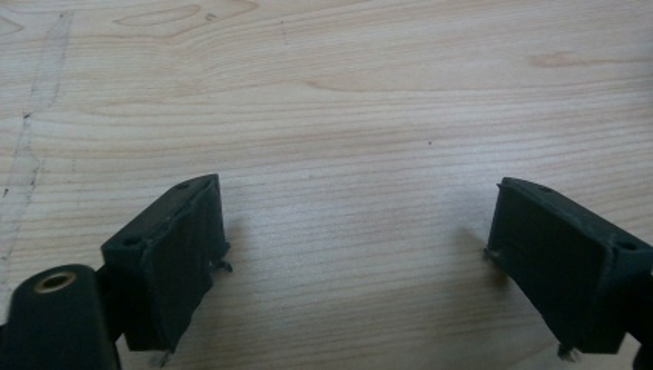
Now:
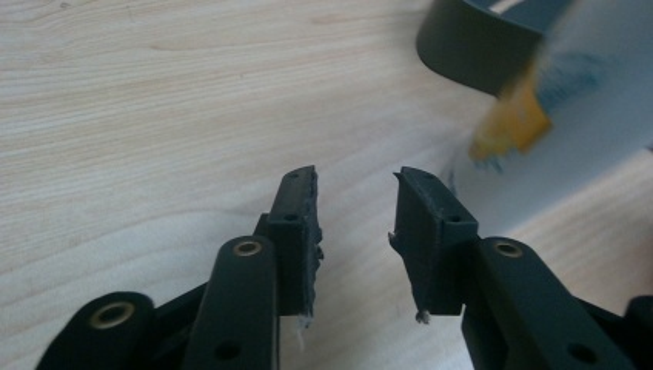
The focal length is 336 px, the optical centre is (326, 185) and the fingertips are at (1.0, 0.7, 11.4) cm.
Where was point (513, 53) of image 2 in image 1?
out of view
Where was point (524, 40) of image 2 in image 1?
out of view
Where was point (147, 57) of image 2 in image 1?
[301, 98]
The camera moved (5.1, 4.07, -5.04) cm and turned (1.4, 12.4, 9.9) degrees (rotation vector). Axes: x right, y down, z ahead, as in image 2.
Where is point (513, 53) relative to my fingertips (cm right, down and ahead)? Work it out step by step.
In image 1: out of view, so can't triangulate
Estimated depth: about 16.7 cm
Right of the camera = (x - centre x) * depth / focal length = (513 - 326) * 16.7 / 336 = 9.3 cm
Down from the camera = (y - centre y) * depth / focal length = (53 - 185) * 16.7 / 336 = -6.6 cm
Offset = (right, down, depth) - fingertips = (9.3, -6.6, 16.7) - (1.0, 0.7, 11.4) = (8.3, -7.3, 5.3) cm
Would the fingertips close on that exact spot? no
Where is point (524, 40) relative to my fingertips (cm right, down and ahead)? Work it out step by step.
In image 1: out of view, so can't triangulate
Estimated depth: about 16.1 cm
Right of the camera = (x - centre x) * depth / focal length = (524 - 326) * 16.1 / 336 = 9.5 cm
Down from the camera = (y - centre y) * depth / focal length = (40 - 185) * 16.1 / 336 = -6.9 cm
Offset = (right, down, depth) - fingertips = (9.5, -6.9, 16.1) - (1.0, 0.7, 11.4) = (8.5, -7.6, 4.7) cm
Would the fingertips close on that exact spot? no
